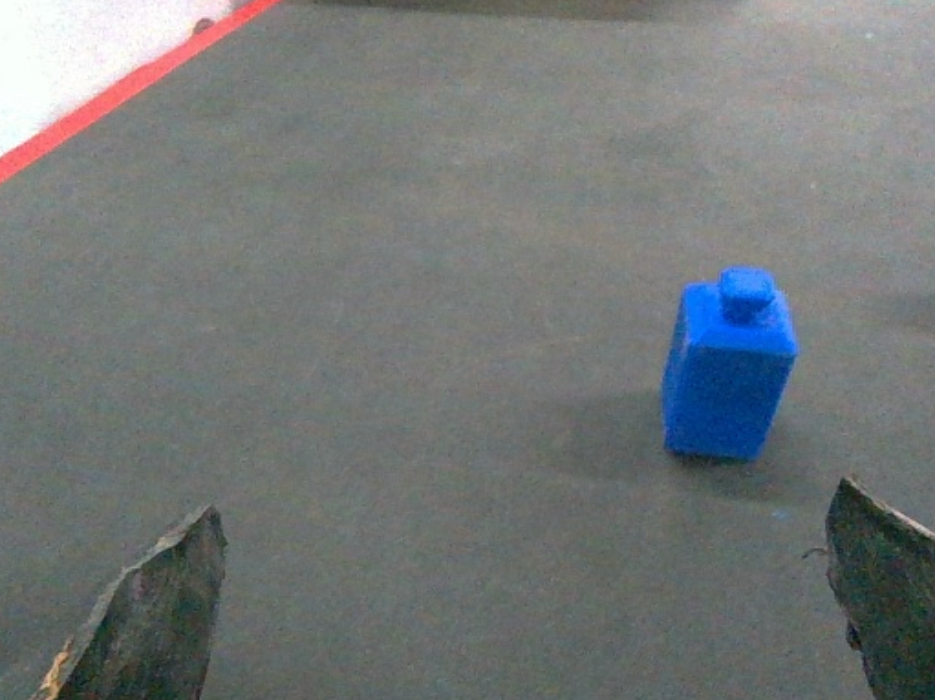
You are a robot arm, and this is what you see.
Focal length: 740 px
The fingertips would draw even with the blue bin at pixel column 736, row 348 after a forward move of 0.199 meters.
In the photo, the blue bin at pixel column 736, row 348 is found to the right of the gripper.
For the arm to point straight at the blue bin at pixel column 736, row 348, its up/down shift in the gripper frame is 0.083 meters down.
